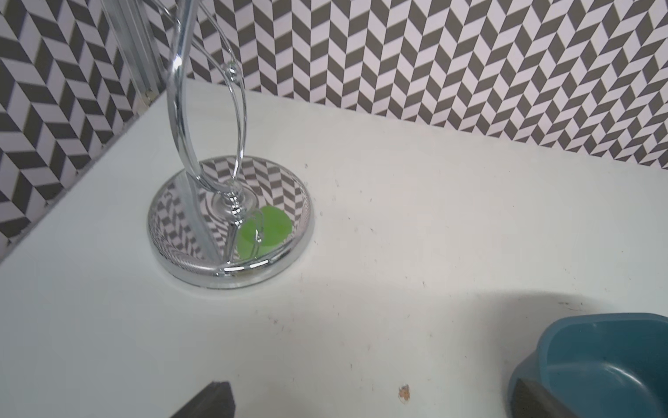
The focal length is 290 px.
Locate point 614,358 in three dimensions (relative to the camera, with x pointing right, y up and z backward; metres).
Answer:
(0.248, -0.123, -0.240)

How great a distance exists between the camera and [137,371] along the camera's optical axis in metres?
0.223

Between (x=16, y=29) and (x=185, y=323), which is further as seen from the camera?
(x=16, y=29)

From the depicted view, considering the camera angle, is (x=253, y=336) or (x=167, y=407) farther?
(x=253, y=336)

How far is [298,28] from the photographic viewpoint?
404 millimetres

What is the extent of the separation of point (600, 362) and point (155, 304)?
1.281ft

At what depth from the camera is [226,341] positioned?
244mm

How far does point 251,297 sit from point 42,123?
0.293 m

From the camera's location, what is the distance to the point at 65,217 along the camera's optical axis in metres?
0.299

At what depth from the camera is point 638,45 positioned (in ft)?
1.275

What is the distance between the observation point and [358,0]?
378 mm

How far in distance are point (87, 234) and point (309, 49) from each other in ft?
1.087

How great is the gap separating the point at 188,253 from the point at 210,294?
4.1 cm

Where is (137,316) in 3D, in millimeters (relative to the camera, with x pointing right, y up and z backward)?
(-160, -83, -250)

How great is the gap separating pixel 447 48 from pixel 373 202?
0.768ft

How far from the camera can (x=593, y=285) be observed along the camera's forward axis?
0.312 meters

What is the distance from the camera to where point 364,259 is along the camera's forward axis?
12.04 inches

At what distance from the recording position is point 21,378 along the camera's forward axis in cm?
21.3

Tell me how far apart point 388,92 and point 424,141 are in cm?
9.1

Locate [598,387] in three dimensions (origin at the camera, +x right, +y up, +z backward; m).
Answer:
(0.227, -0.143, -0.234)

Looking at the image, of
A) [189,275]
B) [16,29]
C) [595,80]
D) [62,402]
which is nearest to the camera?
[62,402]

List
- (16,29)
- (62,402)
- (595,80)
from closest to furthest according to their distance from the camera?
(62,402)
(16,29)
(595,80)

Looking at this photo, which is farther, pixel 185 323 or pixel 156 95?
pixel 156 95
